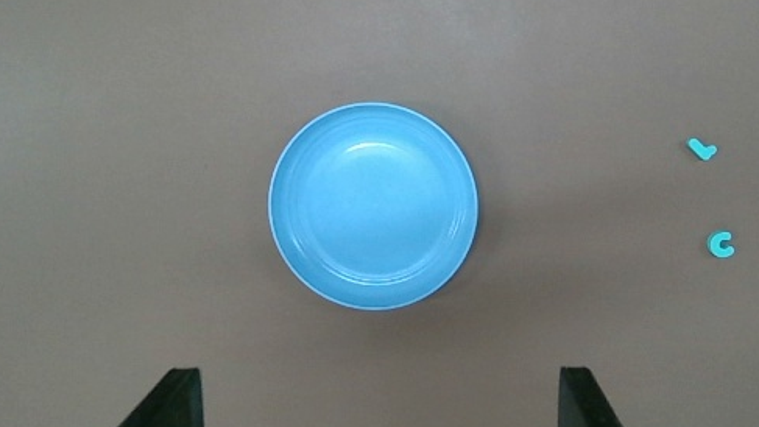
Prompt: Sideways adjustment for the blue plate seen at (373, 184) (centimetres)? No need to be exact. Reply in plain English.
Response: 4 cm left to line up with the blue plate.

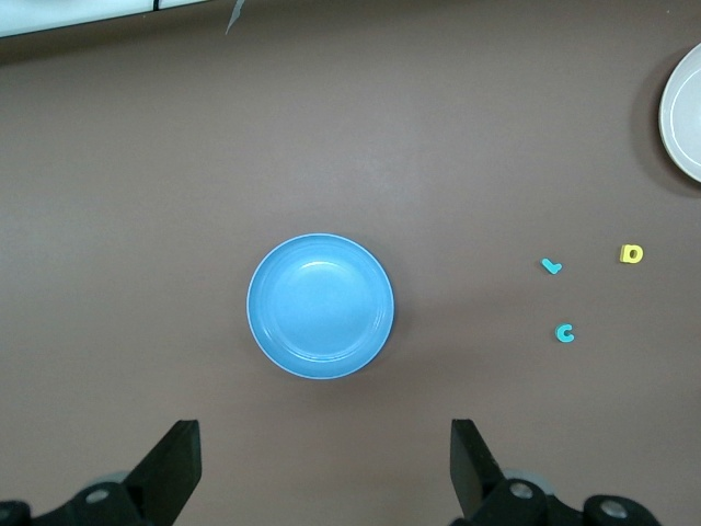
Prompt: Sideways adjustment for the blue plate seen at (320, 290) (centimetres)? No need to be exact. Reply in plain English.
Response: 4 cm left to line up with the blue plate.

